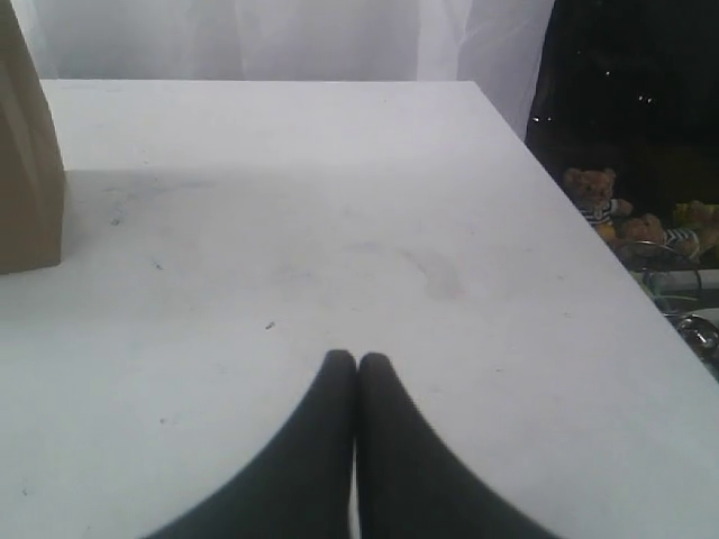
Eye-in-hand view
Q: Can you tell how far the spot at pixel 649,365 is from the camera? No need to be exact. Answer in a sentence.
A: It's roughly 34 cm from the lens.
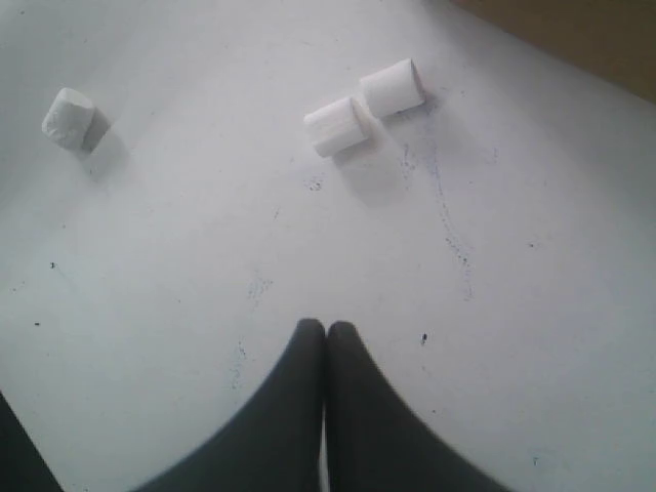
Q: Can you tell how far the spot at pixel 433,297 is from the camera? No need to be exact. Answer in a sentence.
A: It's roughly 25 cm from the lens.
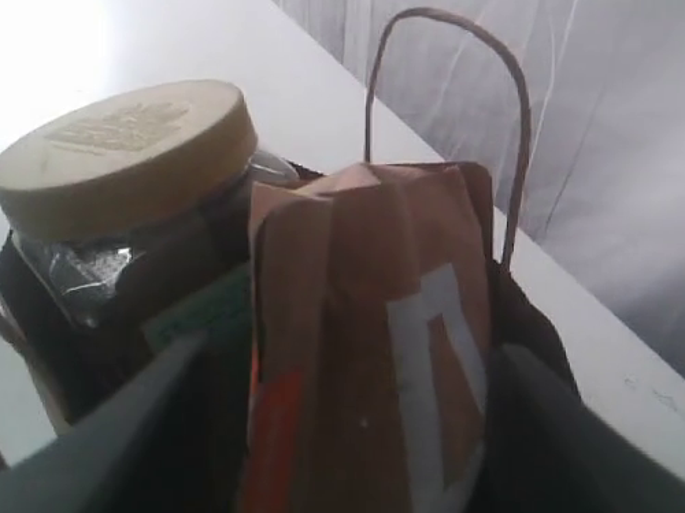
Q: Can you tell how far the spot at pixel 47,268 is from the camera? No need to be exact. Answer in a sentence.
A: It's roughly 24 cm from the lens.
